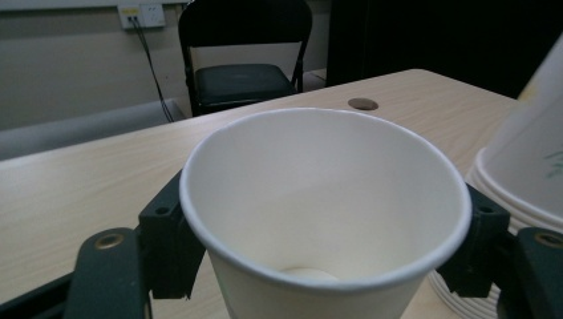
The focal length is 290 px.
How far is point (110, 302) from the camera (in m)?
0.048
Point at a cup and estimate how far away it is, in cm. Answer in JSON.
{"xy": [325, 197], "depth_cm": 10.3}
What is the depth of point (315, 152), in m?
0.097
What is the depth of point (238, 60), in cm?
151.6
